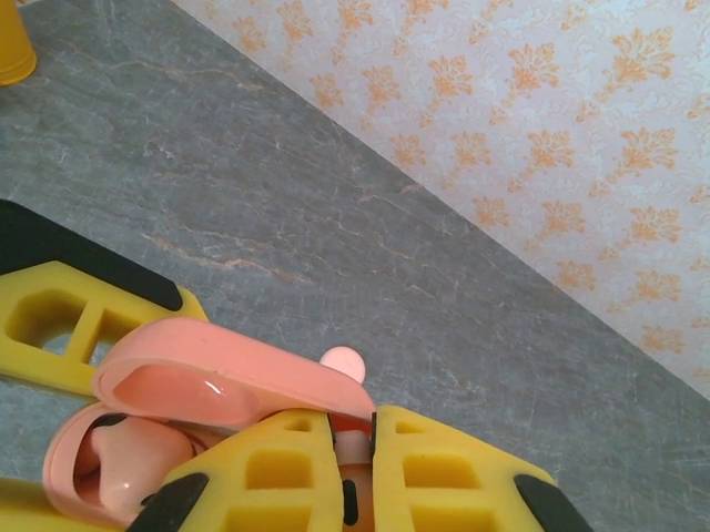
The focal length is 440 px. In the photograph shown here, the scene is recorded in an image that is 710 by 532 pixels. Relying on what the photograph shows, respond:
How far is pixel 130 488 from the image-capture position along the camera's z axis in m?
0.074

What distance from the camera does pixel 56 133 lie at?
0.493m

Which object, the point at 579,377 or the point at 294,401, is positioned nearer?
the point at 294,401

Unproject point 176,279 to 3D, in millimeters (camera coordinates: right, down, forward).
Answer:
(-192, 18, 454)

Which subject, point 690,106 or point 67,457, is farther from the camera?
point 690,106

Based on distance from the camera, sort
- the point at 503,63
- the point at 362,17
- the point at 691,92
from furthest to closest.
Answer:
the point at 362,17
the point at 503,63
the point at 691,92

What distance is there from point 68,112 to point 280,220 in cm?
28.1

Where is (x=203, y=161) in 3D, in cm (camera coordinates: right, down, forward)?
(-19.3, -12.6, 53.6)

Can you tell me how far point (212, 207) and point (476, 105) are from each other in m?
0.333

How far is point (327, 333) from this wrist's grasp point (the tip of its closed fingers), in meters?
0.388

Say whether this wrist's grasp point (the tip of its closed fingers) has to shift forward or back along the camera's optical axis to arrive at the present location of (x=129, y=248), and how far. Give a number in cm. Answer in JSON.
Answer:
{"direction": "forward", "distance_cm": 36.1}

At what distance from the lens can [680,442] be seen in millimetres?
551

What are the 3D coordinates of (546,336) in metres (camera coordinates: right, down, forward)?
(0.245, 0.097, 0.567)

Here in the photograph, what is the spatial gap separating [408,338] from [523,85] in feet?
1.006

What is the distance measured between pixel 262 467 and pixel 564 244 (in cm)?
57.6

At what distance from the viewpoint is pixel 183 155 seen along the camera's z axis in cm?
53.0

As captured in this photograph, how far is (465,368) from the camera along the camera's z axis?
1.664ft

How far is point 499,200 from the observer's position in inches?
22.68

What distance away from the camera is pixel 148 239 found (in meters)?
0.465

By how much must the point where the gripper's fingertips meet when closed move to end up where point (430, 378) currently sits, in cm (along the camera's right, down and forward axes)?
(8.0, 9.6, 39.5)

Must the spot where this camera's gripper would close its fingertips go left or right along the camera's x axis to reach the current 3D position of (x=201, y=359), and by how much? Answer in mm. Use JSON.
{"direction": "left", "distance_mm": 28}

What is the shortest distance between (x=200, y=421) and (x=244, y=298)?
1.285 feet

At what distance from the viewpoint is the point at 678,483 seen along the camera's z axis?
52.0 cm

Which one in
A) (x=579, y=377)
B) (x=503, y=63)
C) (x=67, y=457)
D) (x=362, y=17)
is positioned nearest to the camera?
(x=67, y=457)

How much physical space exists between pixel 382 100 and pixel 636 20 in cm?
29.0

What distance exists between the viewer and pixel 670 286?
0.524 m

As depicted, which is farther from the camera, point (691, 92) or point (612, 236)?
point (612, 236)
